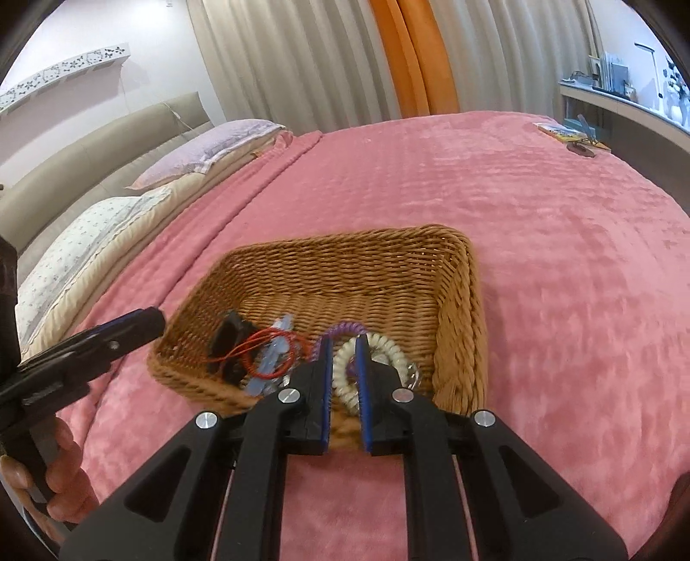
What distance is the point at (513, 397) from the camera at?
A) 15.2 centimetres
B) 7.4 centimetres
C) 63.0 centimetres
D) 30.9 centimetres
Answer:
A
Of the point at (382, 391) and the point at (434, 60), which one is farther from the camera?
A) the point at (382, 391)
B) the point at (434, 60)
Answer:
B
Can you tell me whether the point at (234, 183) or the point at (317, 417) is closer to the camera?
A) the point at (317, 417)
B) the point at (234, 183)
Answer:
A
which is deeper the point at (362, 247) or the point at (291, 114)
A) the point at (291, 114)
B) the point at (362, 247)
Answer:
A
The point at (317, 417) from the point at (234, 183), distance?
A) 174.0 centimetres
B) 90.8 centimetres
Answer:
B
